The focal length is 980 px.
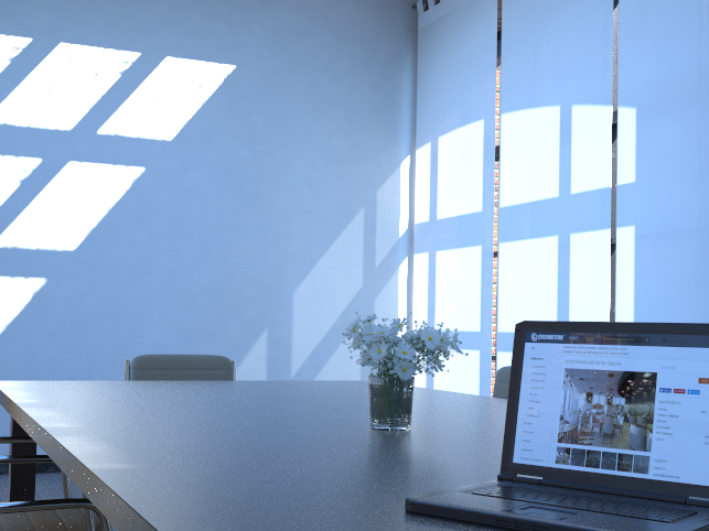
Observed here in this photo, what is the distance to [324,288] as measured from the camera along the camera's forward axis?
779cm

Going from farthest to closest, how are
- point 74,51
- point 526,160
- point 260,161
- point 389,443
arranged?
point 260,161 → point 74,51 → point 526,160 → point 389,443

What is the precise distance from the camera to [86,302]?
7.03 m

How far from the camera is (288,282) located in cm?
767

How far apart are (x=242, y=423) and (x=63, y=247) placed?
4.76 metres

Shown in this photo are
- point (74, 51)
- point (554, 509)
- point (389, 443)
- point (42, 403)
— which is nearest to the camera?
point (554, 509)

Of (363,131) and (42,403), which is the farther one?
(363,131)

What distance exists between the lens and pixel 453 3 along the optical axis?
7605 mm

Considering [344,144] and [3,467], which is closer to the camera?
[3,467]

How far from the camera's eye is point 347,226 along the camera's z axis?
311 inches

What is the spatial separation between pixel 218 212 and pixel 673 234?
3526mm

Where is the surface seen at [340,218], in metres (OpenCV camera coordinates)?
(-0.12, -0.38, 7.87)

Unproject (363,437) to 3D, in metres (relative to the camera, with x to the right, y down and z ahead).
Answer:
(0.02, 0.41, 2.33)

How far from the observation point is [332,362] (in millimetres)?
7783

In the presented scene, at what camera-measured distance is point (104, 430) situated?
2365 millimetres

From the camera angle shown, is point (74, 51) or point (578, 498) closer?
point (578, 498)

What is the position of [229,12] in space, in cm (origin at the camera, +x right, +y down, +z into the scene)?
(-96, -195, 758)

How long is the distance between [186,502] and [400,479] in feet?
1.39

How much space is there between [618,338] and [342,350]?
6.34 metres

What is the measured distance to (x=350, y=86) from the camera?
7.97 m

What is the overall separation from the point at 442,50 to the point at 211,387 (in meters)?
4.45

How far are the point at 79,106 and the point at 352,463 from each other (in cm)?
577

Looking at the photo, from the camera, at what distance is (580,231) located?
6003 mm
